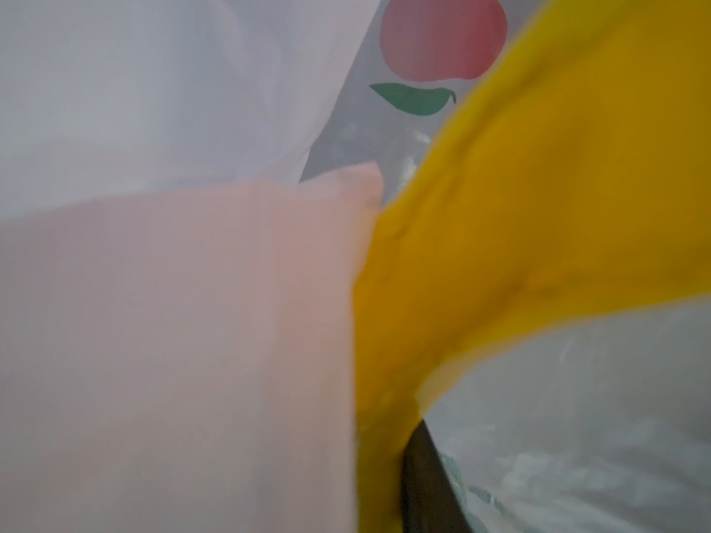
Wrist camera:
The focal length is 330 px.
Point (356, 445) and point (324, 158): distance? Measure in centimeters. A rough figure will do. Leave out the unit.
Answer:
18
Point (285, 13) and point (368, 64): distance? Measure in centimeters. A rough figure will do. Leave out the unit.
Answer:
8
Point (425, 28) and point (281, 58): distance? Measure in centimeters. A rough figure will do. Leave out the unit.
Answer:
11
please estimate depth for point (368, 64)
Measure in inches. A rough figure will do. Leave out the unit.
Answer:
8
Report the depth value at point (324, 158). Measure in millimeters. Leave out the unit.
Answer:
221
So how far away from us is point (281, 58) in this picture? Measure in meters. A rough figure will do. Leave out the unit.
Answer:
0.23
